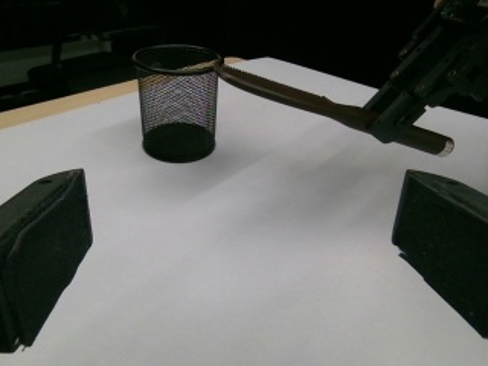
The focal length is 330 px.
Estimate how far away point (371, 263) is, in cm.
25.2
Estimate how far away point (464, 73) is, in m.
0.221
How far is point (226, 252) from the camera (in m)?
0.254
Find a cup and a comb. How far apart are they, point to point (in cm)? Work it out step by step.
Cup: at (177, 104), depth ≈ 31.3 cm
Comb: at (287, 93), depth ≈ 24.7 cm
Gap in the image plane ≈ 9.1 cm
Depth gap = 31.3 − 24.7 = 6.6 cm
Straight-line distance = √(gap in the image plane² + depth gap²) = √(9.1² + 6.6²) = 11.2 cm
